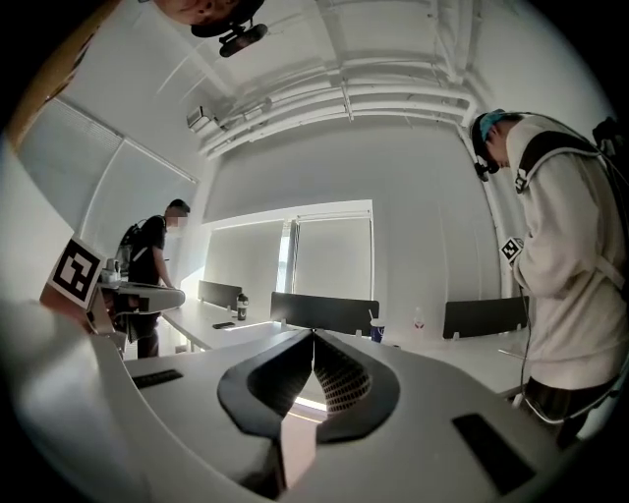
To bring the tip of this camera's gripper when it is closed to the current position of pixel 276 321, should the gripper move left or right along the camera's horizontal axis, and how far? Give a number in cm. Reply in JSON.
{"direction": "left", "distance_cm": 28.1}

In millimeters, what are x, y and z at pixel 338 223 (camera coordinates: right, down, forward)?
(246, -291, 1408)

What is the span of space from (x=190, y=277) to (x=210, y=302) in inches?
24.96

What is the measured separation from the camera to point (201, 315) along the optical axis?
0.995m

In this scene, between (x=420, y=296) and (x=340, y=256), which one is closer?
(x=420, y=296)

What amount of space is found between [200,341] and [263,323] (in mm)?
510

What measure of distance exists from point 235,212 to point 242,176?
2.037ft

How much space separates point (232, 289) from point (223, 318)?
1.132 feet

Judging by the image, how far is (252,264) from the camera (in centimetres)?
156.5

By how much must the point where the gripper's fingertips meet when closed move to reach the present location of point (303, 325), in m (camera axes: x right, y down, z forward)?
(-0.065, 0.471, 0.904)

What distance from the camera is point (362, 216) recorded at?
1.338 m

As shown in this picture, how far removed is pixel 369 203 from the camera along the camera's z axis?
1.204 meters

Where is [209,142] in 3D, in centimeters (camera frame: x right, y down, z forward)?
(-154.8, -165.9, 164.1)

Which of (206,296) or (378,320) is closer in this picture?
(378,320)

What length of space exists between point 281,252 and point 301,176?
2.763 feet

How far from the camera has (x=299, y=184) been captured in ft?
4.742

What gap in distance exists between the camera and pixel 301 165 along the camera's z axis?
151.7cm

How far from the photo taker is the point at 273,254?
1.503 meters

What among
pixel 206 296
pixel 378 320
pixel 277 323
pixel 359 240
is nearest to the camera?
pixel 378 320

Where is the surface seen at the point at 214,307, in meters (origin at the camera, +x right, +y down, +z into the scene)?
(-1.006, 0.558, 1.303)

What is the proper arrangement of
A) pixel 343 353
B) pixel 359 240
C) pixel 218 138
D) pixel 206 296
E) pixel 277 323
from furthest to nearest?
pixel 218 138, pixel 206 296, pixel 359 240, pixel 277 323, pixel 343 353

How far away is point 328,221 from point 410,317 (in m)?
1.087

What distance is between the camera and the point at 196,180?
1.746m

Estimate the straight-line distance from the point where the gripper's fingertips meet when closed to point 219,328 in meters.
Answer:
1.014

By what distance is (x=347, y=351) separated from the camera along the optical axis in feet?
0.243

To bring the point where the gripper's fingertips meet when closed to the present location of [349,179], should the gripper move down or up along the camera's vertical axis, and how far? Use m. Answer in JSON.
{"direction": "up", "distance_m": 0.745}

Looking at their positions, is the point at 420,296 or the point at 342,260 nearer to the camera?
the point at 420,296
